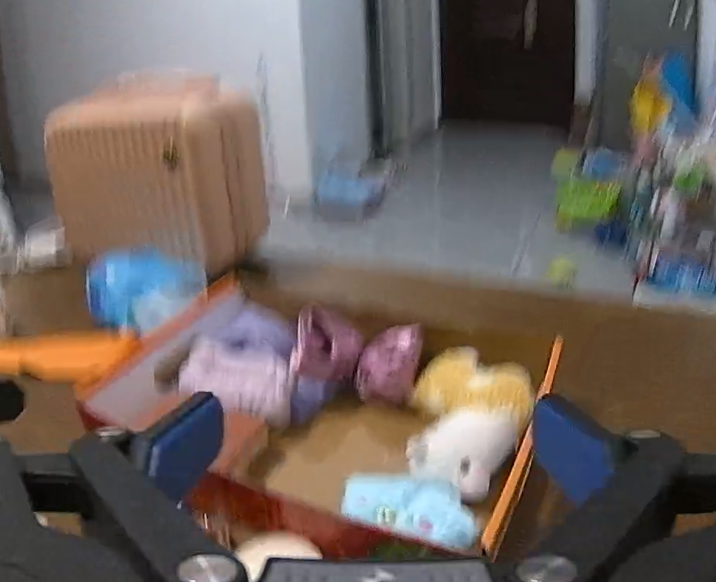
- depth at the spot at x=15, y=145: 13.0 ft.
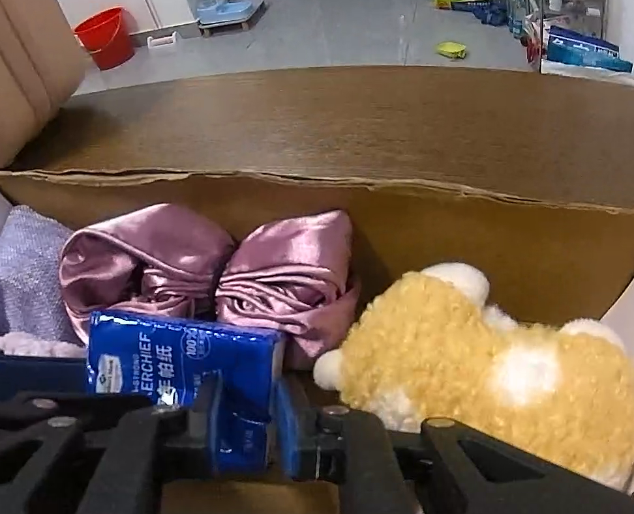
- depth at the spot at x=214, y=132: 1.1 ft.
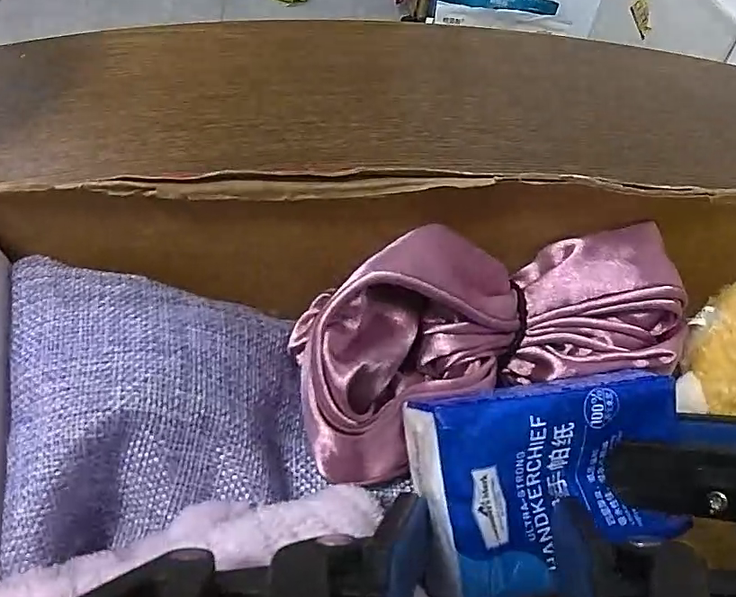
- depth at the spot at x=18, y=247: 0.6 ft.
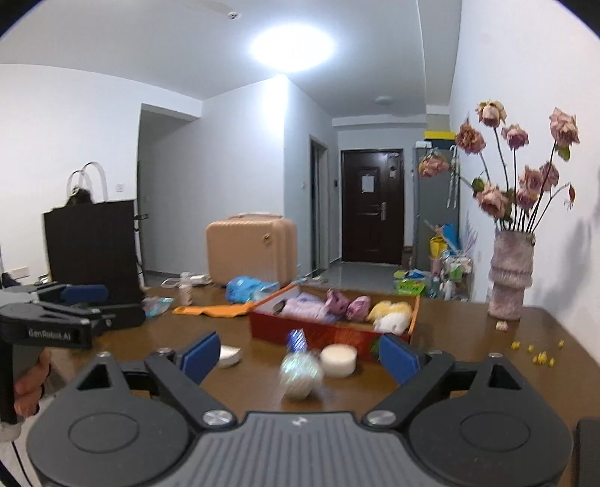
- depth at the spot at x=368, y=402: 1.2 ft.
